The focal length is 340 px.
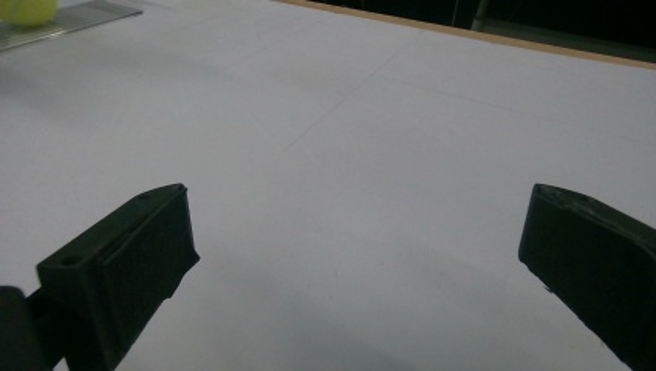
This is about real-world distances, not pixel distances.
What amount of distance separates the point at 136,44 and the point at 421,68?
28.4 centimetres

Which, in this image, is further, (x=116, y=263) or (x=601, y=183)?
(x=601, y=183)

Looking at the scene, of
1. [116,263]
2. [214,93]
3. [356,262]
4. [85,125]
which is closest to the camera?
[116,263]

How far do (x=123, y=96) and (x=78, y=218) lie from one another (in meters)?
0.130

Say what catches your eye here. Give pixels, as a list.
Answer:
- ball (27, 8)

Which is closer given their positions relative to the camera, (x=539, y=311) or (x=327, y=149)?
(x=539, y=311)

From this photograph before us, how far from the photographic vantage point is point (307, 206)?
6.96 inches

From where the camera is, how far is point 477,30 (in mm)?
1419

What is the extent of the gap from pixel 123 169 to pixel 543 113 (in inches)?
11.64

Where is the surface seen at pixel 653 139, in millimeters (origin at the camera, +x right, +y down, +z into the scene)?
(227, -32, 233)

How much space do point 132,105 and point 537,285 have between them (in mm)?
278

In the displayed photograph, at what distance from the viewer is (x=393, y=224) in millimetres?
169

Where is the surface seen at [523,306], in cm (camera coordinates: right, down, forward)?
(8.1, 5.0, 13.8)

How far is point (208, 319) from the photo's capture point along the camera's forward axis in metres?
0.131

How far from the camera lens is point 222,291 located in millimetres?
140

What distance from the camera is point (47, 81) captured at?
276 mm

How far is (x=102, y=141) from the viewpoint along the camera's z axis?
216 mm

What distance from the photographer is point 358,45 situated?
0.350 m
